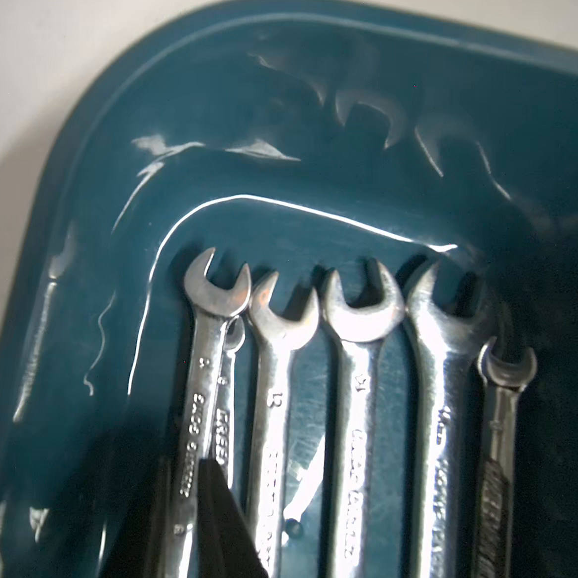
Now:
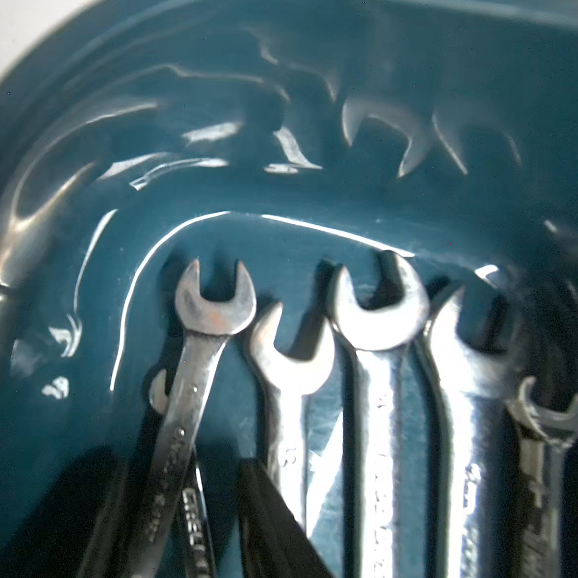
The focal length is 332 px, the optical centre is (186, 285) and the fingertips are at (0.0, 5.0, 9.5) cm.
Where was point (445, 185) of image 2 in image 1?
[423, 183]
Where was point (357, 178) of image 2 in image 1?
[346, 170]
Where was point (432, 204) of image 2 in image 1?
[410, 196]
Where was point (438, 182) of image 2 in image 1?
[417, 180]
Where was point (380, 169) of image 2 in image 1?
[366, 163]
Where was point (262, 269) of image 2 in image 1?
[262, 246]
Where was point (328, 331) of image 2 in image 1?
[315, 303]
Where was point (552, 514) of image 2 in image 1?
[507, 445]
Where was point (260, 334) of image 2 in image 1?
[258, 296]
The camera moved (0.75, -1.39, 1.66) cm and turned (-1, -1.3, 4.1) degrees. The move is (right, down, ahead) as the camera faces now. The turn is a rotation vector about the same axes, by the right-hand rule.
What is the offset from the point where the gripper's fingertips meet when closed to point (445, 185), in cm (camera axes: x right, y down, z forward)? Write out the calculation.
Same point in image 1: (423, 183)
Lens distortion: small
Corrected for the turn = (423, 183) rotated by (1, 1.3, -4.1) degrees = (428, 157)
Shift in y = 157 − 185 = -28 px
Pixels from centre = 157 − 285 = -128 px
Depth = (focal length × move down − pixels from centre × move ahead) / shift = (332 × (-1.39) − (-128) × 1.66) / (-28) = (-461.48 − (-212.48)) / (-28) = -249 / (-28) = 8.9 cm
Right of the camera ≈ 7.0 cm
Down from the camera ≈ -2.5 cm
From the fingertips = (right, down, depth) − fingertips = (7.0, -2.5, 8.9) − (0.0, 5.0, 9.5) = (7.0, -7.5, -0.6) cm
If I closed now, would that point be between the fingertips? no
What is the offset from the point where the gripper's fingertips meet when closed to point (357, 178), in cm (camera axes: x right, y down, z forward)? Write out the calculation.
Same point in image 1: (346, 170)
Lens distortion: small, but non-square pixels can throw off triangulation
Estimated depth ≈ 9.6 cm
Right of the camera ≈ 5.0 cm
Down from the camera ≈ -2.9 cm
From the fingertips = (right, down, depth) − fingertips = (5.0, -2.9, 9.6) − (0.0, 5.0, 9.5) = (5.0, -7.9, 0.1) cm
If I closed now, would that point be between the fingertips? no
